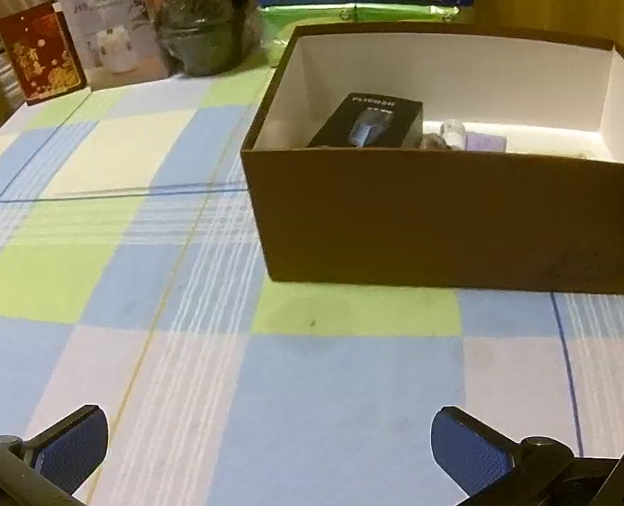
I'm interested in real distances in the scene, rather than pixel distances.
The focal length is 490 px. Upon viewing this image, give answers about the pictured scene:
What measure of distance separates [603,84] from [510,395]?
14.63 inches

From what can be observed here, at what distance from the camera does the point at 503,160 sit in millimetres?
278

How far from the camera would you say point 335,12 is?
1.940 ft

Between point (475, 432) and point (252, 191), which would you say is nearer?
point (475, 432)

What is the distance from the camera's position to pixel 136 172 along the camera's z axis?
0.52 m

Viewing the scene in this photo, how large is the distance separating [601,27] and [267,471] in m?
0.89

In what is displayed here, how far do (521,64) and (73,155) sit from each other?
537 mm

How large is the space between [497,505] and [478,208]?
25.9 centimetres

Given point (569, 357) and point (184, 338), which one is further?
point (184, 338)

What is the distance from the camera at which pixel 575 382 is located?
0.29 m

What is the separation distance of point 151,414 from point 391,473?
0.520ft

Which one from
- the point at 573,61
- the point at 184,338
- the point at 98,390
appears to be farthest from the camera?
the point at 573,61

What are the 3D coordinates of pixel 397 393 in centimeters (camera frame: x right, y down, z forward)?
(5.5, 8.8, 30.2)

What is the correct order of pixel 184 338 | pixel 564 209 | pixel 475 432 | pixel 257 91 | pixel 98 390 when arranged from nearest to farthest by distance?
1. pixel 475 432
2. pixel 564 209
3. pixel 98 390
4. pixel 184 338
5. pixel 257 91

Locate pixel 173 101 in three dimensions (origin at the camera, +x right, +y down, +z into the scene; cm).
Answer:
(-18.5, -21.0, 64.0)

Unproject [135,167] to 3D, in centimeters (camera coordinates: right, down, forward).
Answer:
(-19.6, -9.8, 52.9)

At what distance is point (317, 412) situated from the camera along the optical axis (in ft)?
0.97

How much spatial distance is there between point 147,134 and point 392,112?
302 millimetres

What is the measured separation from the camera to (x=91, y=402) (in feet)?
1.02

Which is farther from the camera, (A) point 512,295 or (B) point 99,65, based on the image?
(B) point 99,65

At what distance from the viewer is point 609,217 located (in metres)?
0.29

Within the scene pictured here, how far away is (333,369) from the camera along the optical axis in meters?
0.32

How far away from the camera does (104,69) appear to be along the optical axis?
68.4cm
